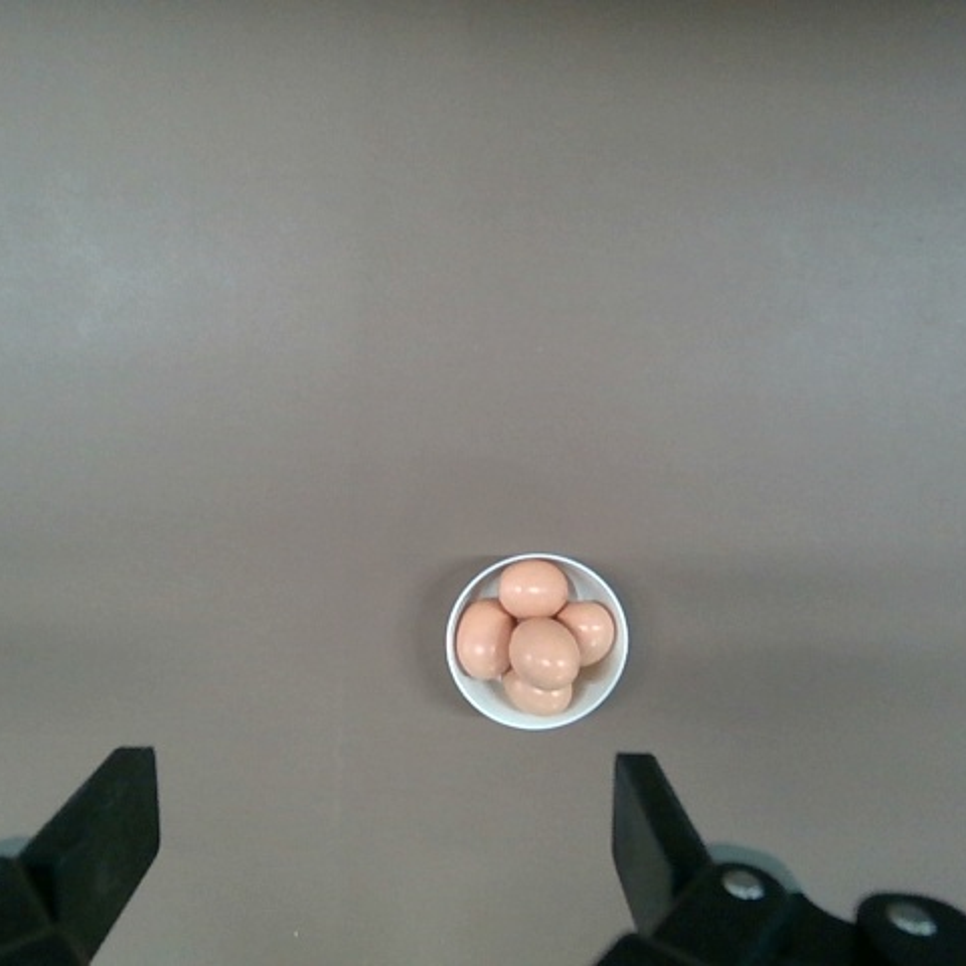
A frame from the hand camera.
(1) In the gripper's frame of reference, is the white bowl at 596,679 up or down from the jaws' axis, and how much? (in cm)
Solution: down by 11.1 cm
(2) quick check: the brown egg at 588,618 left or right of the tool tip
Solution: right
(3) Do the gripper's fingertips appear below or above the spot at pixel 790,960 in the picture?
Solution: above
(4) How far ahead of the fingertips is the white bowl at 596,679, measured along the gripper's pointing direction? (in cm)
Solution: around 34.9 cm
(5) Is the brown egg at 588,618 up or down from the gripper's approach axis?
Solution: down
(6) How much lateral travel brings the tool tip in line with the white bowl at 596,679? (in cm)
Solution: right by 11.7 cm
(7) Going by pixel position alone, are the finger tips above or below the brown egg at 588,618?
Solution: below
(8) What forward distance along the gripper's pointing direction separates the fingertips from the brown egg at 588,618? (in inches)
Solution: around 13.6 in
